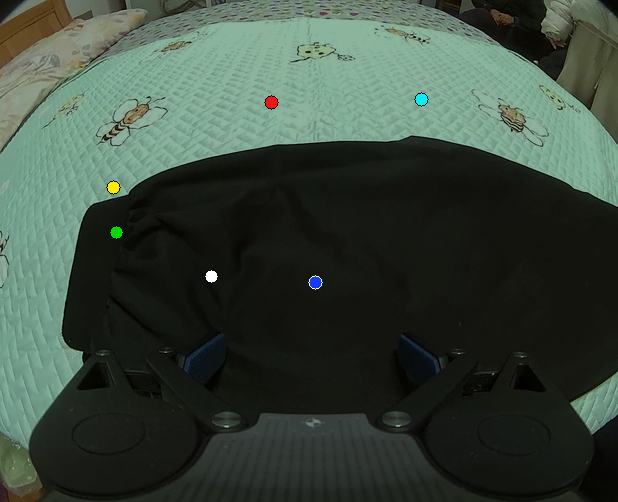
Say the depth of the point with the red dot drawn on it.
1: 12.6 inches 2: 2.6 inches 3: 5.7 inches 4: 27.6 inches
1
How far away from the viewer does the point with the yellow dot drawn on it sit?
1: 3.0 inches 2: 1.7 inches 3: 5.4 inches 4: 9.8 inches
4
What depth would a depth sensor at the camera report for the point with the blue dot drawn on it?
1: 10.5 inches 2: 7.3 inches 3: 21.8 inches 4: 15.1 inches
2
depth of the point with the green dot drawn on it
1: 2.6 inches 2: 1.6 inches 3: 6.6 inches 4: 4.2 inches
3
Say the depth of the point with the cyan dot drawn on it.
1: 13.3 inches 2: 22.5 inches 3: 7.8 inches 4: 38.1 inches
1
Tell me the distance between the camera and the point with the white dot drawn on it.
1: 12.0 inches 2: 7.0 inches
2
